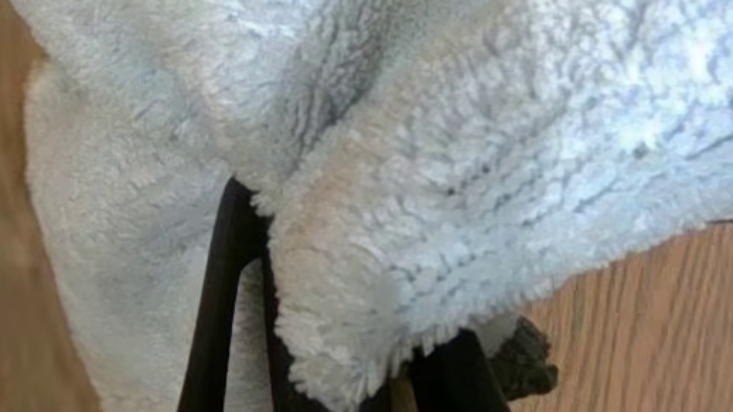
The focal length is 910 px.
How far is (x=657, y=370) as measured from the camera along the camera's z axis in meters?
0.377

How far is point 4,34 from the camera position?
0.275 metres

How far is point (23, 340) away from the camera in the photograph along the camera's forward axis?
32.0 centimetres

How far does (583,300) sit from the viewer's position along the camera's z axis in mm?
356

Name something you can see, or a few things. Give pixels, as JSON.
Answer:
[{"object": "cloth", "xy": [535, 14]}]

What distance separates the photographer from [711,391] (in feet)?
1.267
